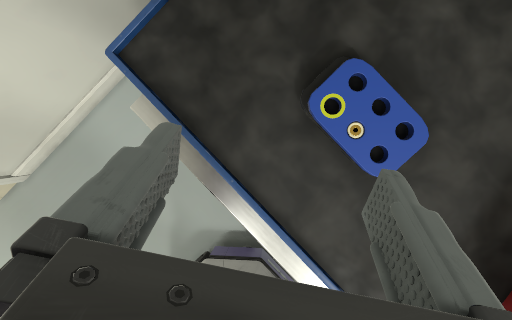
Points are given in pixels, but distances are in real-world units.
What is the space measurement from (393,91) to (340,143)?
0.240 ft

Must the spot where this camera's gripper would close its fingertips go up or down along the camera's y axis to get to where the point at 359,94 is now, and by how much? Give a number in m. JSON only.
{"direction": "up", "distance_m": 0.072}

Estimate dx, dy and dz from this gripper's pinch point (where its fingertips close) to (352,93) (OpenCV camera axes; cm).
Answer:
(8.8, -7.3, 16.4)

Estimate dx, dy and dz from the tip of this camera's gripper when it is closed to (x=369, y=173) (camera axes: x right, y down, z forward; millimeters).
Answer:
(108, 8, 173)

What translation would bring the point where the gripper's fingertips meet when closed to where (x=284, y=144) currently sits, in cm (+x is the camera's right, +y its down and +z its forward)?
(2.3, -2.3, 20.8)

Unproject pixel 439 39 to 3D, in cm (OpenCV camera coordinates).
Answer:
(20.0, -13.1, 34.2)

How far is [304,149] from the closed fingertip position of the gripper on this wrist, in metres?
0.212

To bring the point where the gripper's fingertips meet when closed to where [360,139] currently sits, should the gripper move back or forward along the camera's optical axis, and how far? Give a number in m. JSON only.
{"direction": "forward", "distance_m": 0.166}

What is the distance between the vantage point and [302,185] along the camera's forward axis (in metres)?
0.362

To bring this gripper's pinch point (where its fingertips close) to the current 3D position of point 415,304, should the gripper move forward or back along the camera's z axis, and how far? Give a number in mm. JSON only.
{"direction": "back", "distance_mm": 53}

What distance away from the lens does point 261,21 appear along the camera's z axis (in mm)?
354

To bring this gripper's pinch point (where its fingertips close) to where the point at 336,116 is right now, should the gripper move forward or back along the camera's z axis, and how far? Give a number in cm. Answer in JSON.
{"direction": "forward", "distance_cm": 16.6}

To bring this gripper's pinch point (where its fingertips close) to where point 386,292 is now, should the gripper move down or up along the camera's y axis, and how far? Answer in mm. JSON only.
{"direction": "down", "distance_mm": 43}

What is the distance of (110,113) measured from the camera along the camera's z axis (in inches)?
53.63

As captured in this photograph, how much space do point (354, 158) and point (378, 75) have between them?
0.086 metres

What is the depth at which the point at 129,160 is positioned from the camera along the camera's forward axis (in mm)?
110

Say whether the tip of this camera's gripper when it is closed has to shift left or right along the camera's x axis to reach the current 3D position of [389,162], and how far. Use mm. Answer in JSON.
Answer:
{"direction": "right", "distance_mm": 126}

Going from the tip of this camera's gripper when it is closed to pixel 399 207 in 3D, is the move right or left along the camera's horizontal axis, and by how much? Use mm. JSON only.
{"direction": "right", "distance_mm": 45}

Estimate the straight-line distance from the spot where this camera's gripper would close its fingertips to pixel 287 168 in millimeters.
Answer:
211

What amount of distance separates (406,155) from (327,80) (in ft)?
0.361
